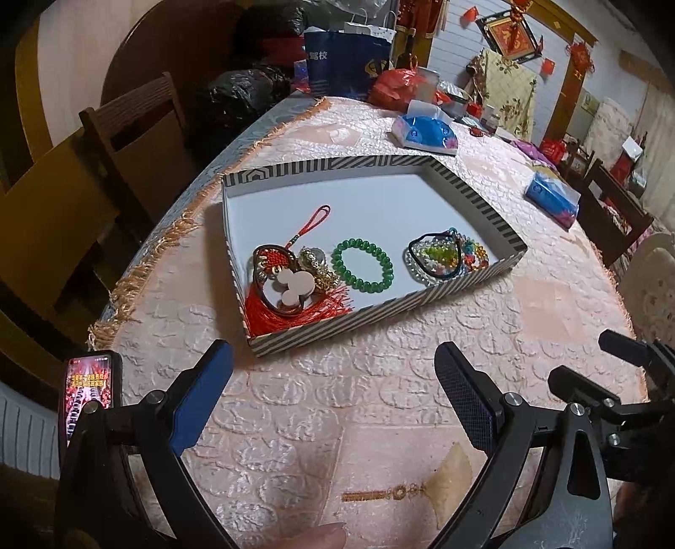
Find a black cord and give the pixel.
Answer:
(447, 258)

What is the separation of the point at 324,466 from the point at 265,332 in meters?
0.111

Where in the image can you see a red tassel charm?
(274, 321)

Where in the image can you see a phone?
[88, 390]

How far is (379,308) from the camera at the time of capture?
7.72 inches

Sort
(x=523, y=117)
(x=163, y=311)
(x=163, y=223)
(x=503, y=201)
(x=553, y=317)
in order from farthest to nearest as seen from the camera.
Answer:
(x=523, y=117), (x=503, y=201), (x=163, y=223), (x=553, y=317), (x=163, y=311)

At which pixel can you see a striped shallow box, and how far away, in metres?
(379, 311), 0.200 metres

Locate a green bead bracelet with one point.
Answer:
(361, 264)

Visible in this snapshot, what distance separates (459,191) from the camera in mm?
350

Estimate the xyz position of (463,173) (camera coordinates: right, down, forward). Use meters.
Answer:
(0.259, -0.205, 0.443)

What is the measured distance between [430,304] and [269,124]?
1.788 ft

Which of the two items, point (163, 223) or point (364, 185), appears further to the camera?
point (364, 185)

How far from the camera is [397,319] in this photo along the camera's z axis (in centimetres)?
22.7

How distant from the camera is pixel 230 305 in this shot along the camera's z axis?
0.219m

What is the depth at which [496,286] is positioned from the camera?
0.865 feet

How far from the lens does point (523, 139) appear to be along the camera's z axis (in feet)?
6.862

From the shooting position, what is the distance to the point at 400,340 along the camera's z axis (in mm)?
215

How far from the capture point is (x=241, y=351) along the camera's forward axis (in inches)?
7.61

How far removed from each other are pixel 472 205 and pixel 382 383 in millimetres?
289

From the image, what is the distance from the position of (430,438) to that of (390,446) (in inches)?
1.27

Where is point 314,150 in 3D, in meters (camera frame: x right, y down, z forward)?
(-0.035, -0.225, 0.426)

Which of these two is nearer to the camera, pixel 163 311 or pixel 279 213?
pixel 163 311
